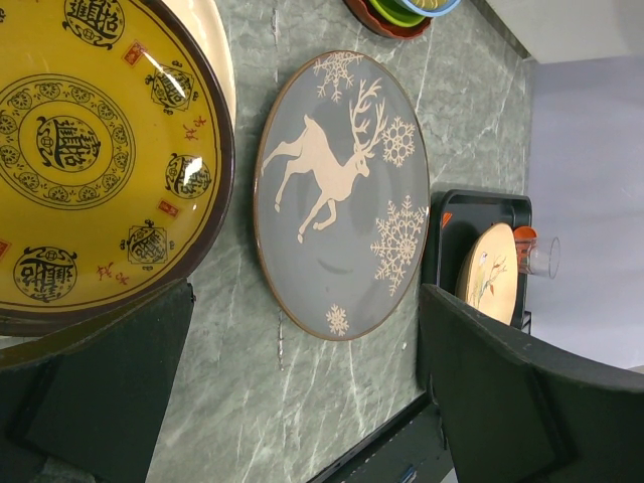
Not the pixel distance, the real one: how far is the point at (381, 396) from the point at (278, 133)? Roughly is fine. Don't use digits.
Twenty-eight centimetres
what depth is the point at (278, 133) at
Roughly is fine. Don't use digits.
Twenty-four centimetres
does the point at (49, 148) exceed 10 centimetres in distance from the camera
Yes
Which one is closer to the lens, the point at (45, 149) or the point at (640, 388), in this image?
The point at (640, 388)
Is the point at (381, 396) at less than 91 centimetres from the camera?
Yes
